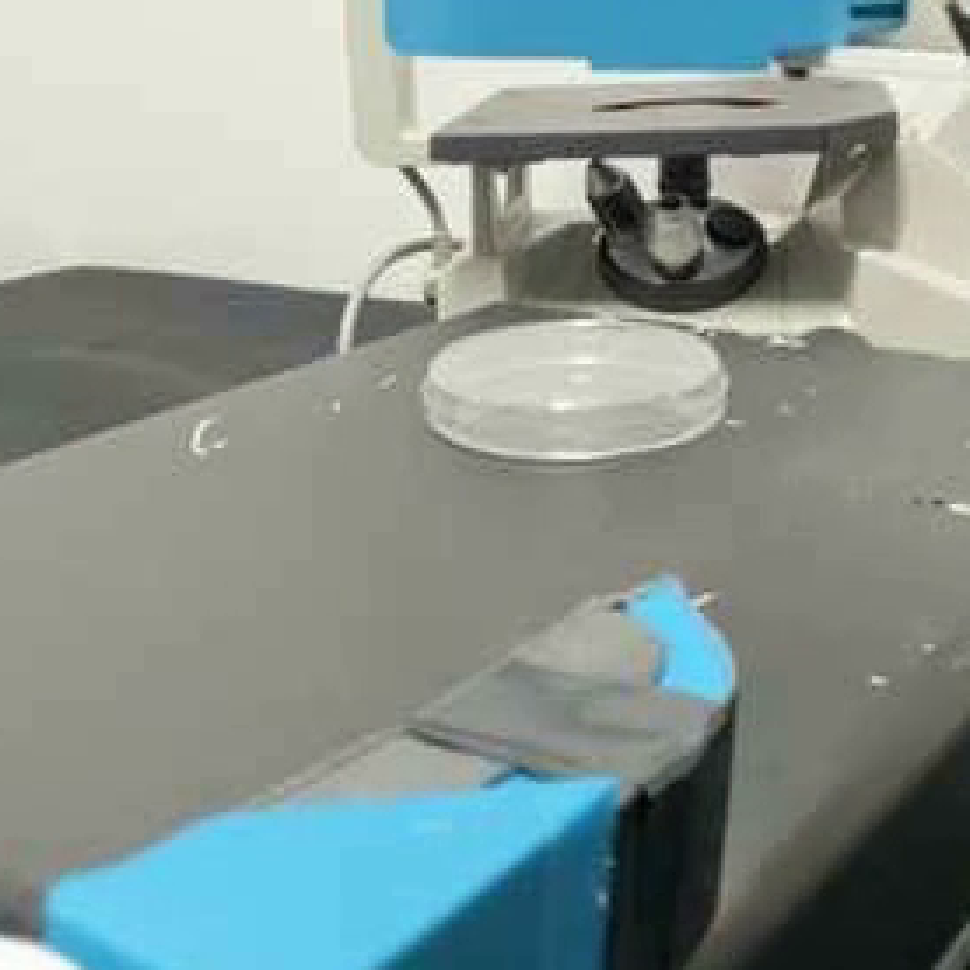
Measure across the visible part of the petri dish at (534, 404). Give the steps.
Actual span ≈ 7.9 cm
Opposite edges: (425, 392), (726, 392)
Apparent span = 726 − 425 = 301 px
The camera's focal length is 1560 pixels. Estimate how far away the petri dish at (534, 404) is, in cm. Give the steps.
Depth = focal length × actual span / apparent span = 1560 × 7.9 / 301 = 40.9 cm
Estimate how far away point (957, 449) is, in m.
0.371
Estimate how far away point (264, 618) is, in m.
0.290
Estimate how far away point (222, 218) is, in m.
1.077
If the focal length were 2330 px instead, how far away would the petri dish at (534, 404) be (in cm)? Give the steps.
Depth = focal length × actual span / apparent span = 2330 × 7.9 / 301 = 61.2 cm
